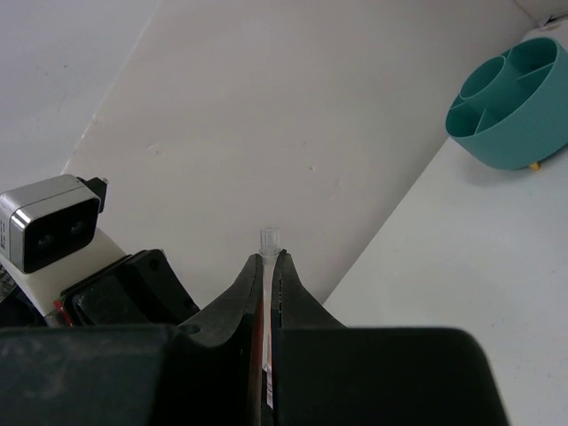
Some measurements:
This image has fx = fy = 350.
camera-to-spot at pixel <295, 90> distance (metres) = 0.631
the spot at pixel <428, 87> camera range (metres) = 0.654
the spot at pixel <41, 172> depth value (metres) = 0.623
the spot at pixel <144, 148>/the spot at pixel <29, 382> closer to camera = spot at pixel <29, 382>
proximity winner the spot at pixel <512, 337> vs the spot at pixel <145, 156> = spot at pixel <512, 337>
